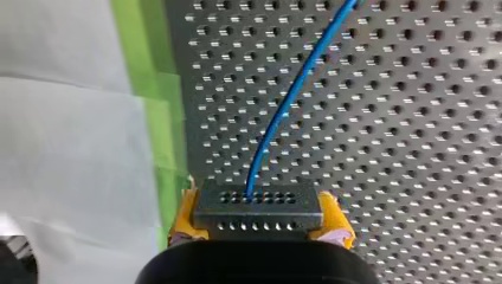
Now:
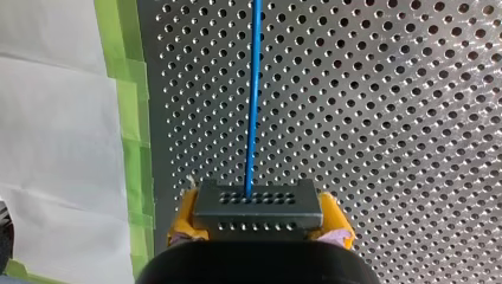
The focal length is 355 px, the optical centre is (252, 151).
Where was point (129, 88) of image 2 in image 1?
[160, 107]
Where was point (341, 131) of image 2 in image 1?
[436, 152]
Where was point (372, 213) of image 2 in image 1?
[472, 252]
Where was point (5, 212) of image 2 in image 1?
[27, 247]
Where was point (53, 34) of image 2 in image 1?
[68, 47]
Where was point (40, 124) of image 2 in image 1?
[59, 153]
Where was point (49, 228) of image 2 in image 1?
[74, 265]
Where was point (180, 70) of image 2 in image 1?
[223, 83]
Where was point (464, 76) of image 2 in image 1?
out of view
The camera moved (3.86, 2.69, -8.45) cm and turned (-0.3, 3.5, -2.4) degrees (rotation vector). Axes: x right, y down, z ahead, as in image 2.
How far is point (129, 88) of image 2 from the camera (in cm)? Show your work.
Match in image 1: (160, 107)
Lens distortion: small
Without the rotation = (160, 107) rotated by (0.3, -3.5, 2.4) degrees = (138, 100)
Parallax in y = 100 - 88 = 12 px
Pixels from centre = 100 - 151 = -51 px
Depth = (focal length * move down - pixels from centre * move ahead) / parallax = (355 * 2.69 - (-51) * (-8.45)) / 12 = (954.95 - 430.95) / 12 = 524 / 12 = 43.7 cm
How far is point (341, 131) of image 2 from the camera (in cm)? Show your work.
Match in image 1: (436, 152)
Lens distortion: small
Without the rotation = (436, 152) rotated by (0.3, -3.5, 2.4) degrees = (409, 157)
Parallax in x = 409 - 341 = 68 px
Pixels from centre = 409 - 252 = 157 px
Depth = (focal length * move right - pixels from centre * move ahead) / parallax = (355 * 3.86 - 157 * (-8.45)) / 68 = (1370.3 - (-1326.65)) / 68 = 2696.95 / 68 = 39.7 cm
